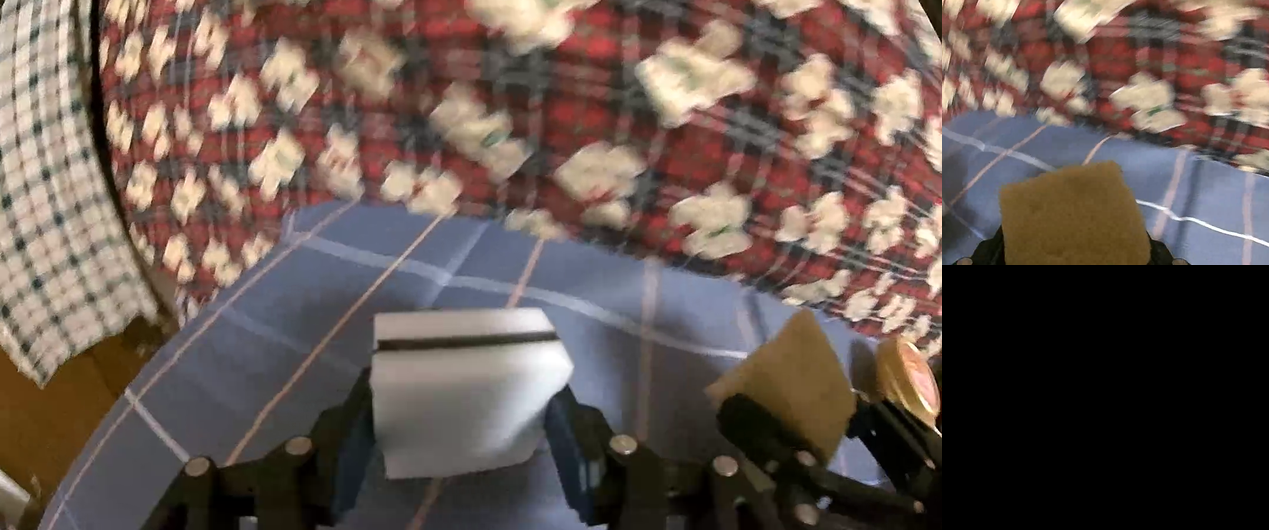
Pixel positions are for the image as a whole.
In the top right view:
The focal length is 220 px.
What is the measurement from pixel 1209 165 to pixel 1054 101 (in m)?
0.20

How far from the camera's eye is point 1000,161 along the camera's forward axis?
0.21m

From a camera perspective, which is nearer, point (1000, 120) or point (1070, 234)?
point (1070, 234)

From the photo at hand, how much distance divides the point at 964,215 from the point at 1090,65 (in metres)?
0.19

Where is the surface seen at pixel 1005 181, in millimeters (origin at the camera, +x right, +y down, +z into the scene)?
(-97, 47, 188)

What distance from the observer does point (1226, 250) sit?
136 millimetres

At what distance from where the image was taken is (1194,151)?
0.23 meters

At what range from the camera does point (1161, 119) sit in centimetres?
22.4

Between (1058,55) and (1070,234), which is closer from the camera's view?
(1070,234)

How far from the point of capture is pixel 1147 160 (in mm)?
224

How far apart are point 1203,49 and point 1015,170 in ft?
0.70

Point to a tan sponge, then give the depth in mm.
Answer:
(1072, 222), 82 mm

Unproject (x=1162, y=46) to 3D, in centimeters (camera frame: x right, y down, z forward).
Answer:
(5.2, -7.7, 17.5)

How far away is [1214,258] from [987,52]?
1.127 ft

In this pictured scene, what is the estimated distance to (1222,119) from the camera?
19.4cm

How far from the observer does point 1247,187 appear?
193mm

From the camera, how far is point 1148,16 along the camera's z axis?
0.538ft
